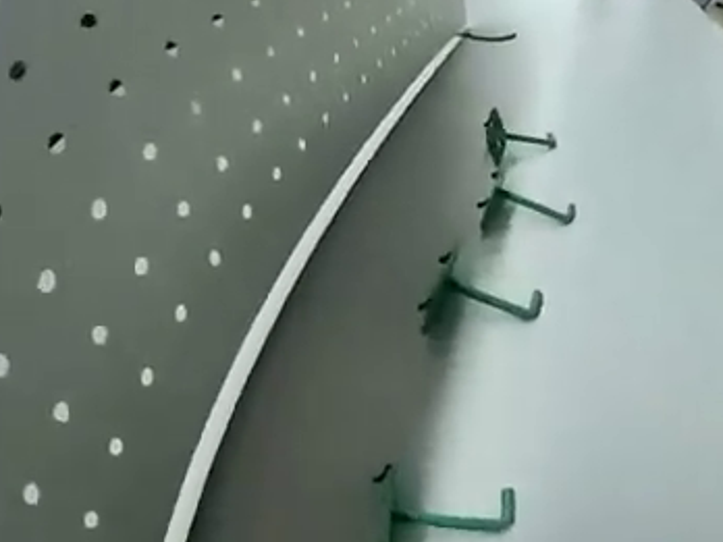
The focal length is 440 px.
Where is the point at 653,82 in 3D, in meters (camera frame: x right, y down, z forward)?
(0.238, -0.186, 0.304)

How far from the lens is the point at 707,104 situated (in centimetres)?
26.9

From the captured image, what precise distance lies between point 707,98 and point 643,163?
162 mm

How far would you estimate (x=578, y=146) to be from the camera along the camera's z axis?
0.25m

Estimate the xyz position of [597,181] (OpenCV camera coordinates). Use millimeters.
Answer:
(127, -56, 219)

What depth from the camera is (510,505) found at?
0.12 m

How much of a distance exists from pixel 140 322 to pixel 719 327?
0.23 meters

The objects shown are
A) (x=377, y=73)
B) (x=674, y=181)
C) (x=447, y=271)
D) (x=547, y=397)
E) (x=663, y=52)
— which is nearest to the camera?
(x=547, y=397)

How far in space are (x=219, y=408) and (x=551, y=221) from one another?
17.8 centimetres

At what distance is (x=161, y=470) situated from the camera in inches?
5.48

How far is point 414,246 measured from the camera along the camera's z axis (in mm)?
214

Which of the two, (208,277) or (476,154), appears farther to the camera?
(476,154)

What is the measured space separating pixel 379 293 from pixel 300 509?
9.9 centimetres

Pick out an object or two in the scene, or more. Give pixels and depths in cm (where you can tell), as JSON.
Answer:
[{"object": "white table", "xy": [717, 339], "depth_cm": 13.7}, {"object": "white pegboard", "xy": [32, 235]}]

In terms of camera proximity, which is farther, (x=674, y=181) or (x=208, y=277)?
(x=674, y=181)

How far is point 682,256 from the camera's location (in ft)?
0.56

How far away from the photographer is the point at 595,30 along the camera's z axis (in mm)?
417

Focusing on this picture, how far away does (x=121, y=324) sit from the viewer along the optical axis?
0.416ft
